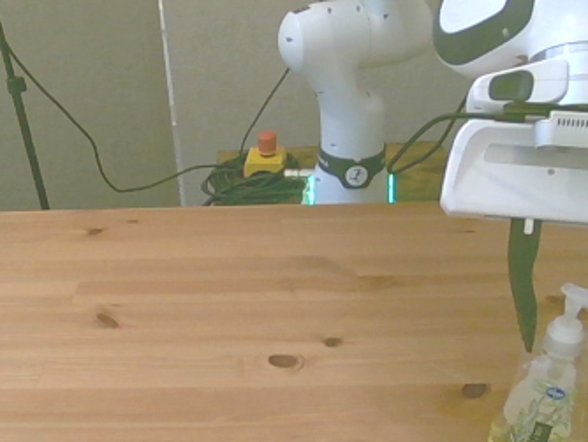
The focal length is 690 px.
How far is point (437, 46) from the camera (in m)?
0.596
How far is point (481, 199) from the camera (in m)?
0.523
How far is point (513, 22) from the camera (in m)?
0.532
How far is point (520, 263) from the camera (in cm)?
51.9
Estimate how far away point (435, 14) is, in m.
0.593
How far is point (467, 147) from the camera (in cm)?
52.5
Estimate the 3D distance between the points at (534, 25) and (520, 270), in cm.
18.8
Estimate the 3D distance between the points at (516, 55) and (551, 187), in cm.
12.4
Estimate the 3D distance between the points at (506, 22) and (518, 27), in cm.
1.0
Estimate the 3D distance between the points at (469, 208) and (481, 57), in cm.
13.4
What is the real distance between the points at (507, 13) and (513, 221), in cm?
16.1
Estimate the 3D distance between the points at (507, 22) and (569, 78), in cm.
7.4
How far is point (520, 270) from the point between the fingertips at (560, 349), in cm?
6.7
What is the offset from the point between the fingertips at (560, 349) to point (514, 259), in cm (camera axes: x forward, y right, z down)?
0.7, -3.2, -6.7
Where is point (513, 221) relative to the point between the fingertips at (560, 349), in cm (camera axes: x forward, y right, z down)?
0.4, -3.4, -9.7
